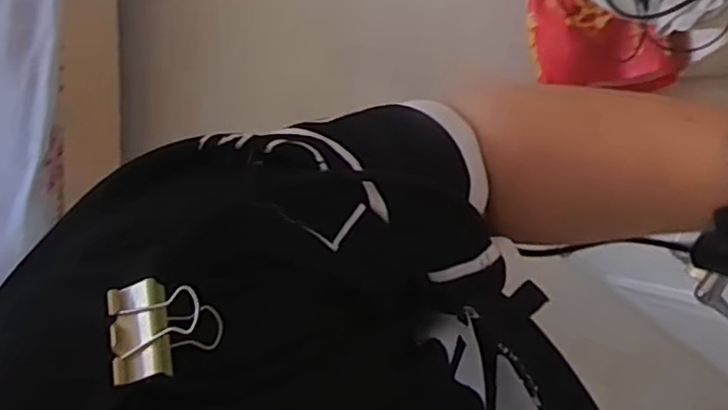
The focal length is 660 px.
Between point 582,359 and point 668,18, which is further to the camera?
point 668,18

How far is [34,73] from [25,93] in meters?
0.045

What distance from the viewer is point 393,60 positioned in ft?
7.523

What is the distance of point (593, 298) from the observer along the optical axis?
100.7 cm

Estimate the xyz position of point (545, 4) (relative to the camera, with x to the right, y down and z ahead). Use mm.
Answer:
(404, -445, 1464)

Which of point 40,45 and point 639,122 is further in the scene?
point 40,45

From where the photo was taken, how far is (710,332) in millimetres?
962

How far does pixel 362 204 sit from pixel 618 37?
129.5cm

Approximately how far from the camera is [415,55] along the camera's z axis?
7.528 feet

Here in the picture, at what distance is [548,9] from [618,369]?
0.823m

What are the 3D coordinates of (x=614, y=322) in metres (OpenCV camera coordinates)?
(0.383, 0.180, 1.006)

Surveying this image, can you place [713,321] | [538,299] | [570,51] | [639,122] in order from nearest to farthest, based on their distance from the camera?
1. [639,122]
2. [538,299]
3. [713,321]
4. [570,51]

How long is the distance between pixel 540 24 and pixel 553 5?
1.91 inches

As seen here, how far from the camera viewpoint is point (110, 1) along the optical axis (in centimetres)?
139.1

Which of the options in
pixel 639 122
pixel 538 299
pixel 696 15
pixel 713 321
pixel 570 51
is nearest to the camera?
pixel 639 122

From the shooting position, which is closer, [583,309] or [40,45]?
[583,309]

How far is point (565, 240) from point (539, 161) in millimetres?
62

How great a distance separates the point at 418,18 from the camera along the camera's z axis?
2231 millimetres

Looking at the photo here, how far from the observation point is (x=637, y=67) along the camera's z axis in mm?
1414

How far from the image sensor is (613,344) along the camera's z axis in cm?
101.1

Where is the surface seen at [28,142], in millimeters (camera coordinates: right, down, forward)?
(-650, -121, 1276)

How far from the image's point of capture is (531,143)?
0.361 metres

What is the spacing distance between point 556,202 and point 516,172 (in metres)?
0.032
